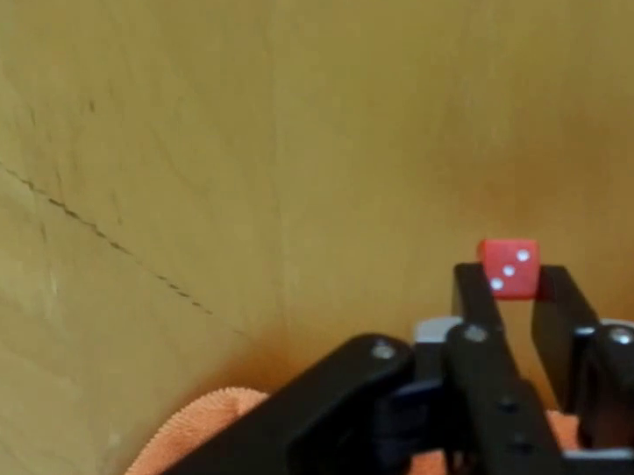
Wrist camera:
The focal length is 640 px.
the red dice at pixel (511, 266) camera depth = 0.163 metres.
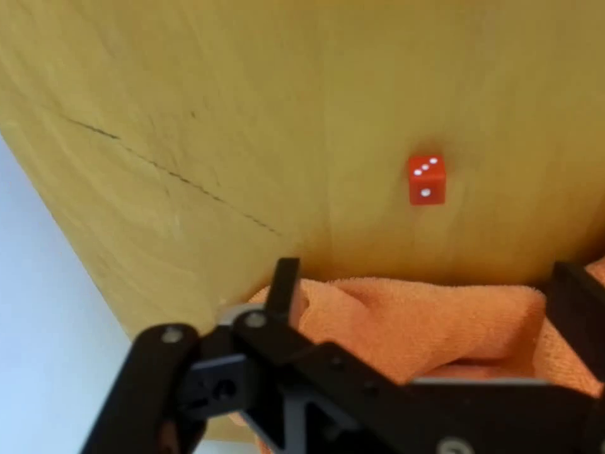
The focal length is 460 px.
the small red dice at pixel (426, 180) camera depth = 0.193 metres.
